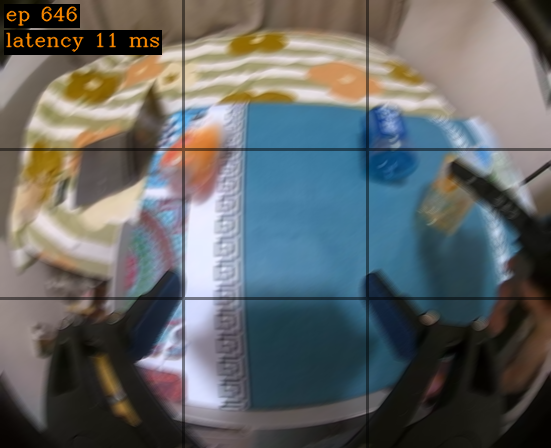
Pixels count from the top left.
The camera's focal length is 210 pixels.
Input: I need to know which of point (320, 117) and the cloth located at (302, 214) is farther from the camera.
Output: point (320, 117)
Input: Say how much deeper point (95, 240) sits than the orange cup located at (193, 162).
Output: about 232 mm
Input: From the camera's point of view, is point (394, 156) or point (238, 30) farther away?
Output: point (238, 30)
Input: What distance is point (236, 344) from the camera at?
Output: about 171 mm
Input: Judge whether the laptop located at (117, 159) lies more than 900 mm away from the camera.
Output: no
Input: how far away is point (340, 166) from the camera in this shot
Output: about 254 mm
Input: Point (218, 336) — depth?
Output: about 174 mm
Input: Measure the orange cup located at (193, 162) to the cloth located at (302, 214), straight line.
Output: about 126 mm
